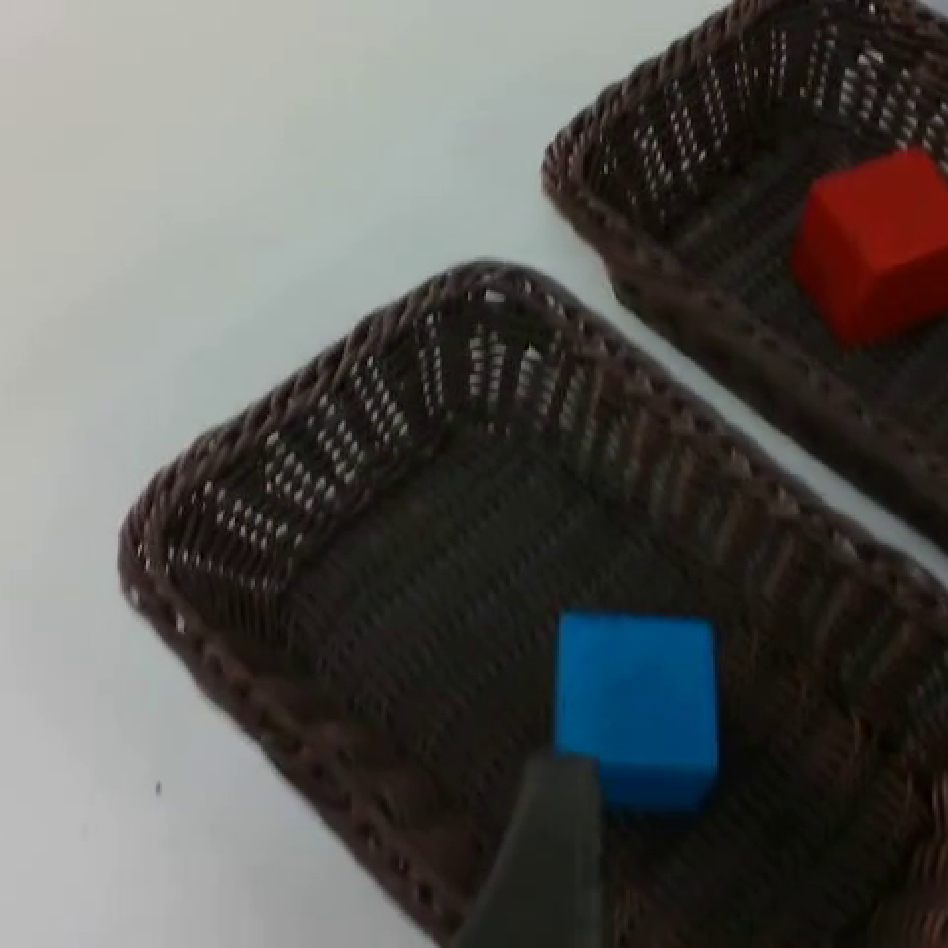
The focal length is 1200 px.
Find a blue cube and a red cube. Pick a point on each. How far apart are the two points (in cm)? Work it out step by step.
Blue cube: pixel (634, 702), depth ≈ 37.1 cm
Red cube: pixel (889, 245), depth ≈ 45.2 cm
Gap across the image ≈ 18.9 cm
Depth gap = 45.2 − 37.1 = 8.1 cm
Total distance = √(gap across the image² + depth gap²) = √(18.9² + 8.1²) = 20.6 cm
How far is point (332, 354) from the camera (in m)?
0.435
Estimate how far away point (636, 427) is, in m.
0.441
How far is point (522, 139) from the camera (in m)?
0.576
